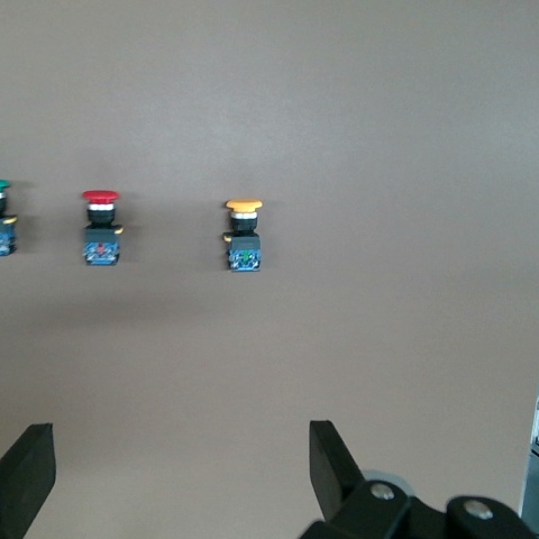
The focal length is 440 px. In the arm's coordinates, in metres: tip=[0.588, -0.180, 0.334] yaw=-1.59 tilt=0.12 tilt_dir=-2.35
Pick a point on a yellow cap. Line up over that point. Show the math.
Yellow cap: at (238, 204)
Spot straight below the gripper: (172, 264)
Error right in the picture ≈ 0.074 m
Error up in the picture ≈ 0.068 m
Picture right, in the arm's axes = (cos(yaw), sin(yaw)) = (cos(-1.59), sin(-1.59)) = (-0.019, -1.000)
Picture up, in the arm's axes = (-sin(yaw), cos(yaw)) = (1.000, -0.019)
Move = error right × picture right + error up × picture up = 0.074 × (-0.019, -1.000) + 0.068 × (1.000, -0.019) = (0.067, -0.075) m
Target = tip + move = (0.588, -0.180) + (0.067, -0.075) = (0.655, -0.255) m
Distance to move = √(0.067² + (-0.075)²) = 0.101 m
Lined up before moving (within 0.02 m)? 0.101 ≥ 0.02, so no
